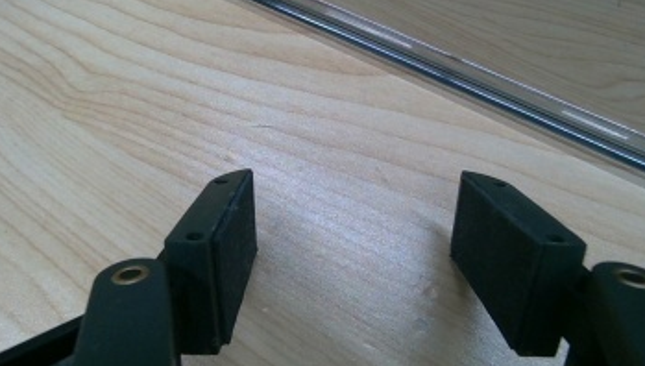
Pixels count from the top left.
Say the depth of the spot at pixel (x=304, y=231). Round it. 0.11 m
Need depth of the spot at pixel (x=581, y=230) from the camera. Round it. 0.11 m
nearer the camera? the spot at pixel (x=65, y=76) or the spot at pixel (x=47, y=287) the spot at pixel (x=47, y=287)
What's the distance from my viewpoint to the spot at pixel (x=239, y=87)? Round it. 0.14 m
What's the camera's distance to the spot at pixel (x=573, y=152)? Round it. 0.13 m
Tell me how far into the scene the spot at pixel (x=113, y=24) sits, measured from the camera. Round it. 0.15 m
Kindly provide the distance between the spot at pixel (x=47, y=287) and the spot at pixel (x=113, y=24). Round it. 0.10 m
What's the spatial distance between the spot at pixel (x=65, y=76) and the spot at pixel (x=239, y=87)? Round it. 0.06 m
